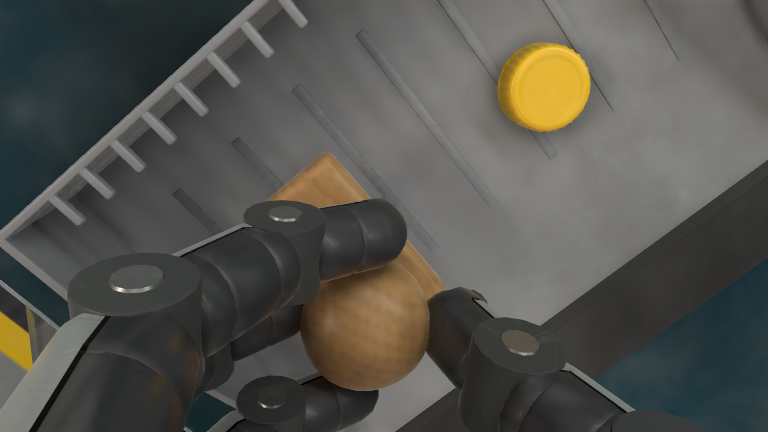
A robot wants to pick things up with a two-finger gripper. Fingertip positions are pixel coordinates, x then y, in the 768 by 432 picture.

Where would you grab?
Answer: [[518, 154], [562, 13]]

